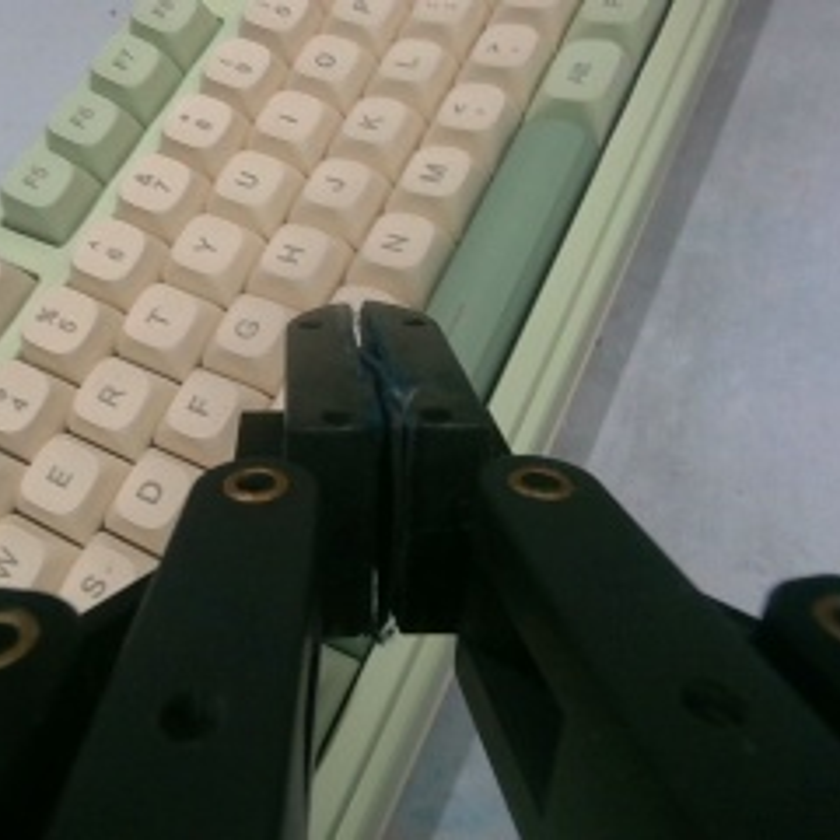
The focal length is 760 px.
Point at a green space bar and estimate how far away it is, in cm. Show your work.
Position in the image: (519, 225)
Opposite edges: (469, 229), (548, 267)
Span in pixels = sqrt((548 - 469)^2 + (267 - 229)^2) = 88 px
Physical span ≈ 1.7 cm
Distance from the camera = focal length * physical span / span in pixels = 760 * 1.7 / 88 = 14.7 cm
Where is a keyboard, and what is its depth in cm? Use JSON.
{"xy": [302, 152], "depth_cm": 16.9}
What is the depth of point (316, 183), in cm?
16.4
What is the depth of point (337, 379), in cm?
9.6
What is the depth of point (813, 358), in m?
0.15
